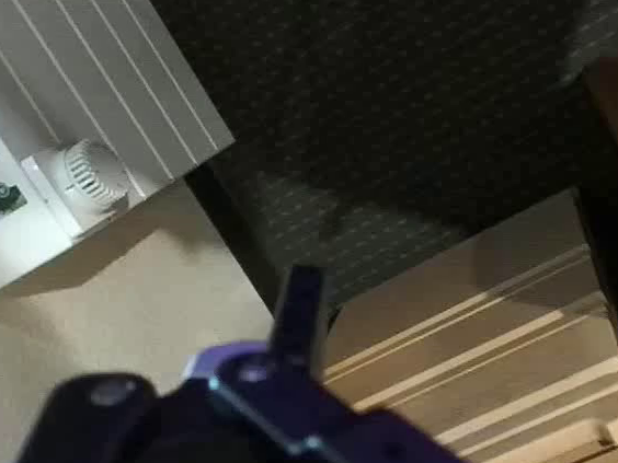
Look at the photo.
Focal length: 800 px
Input: Depth check: which is nearer the camera, the surface at column 585, row 103 or the surface at column 400, row 378?
Output: Between the surface at column 585, row 103 and the surface at column 400, row 378, the one that comes first in depth is the surface at column 400, row 378.
Input: Is it the surface at column 77, row 435 or the surface at column 458, row 143 that's farther from the camera?
Output: Of the surface at column 77, row 435 and the surface at column 458, row 143, the more distant from the viewpoint is the surface at column 458, row 143.
Input: The surface at column 8, row 168 is how far from the camera? Roughly is fine.
Output: The camera's distance to the surface at column 8, row 168 comes out to 72 centimetres.
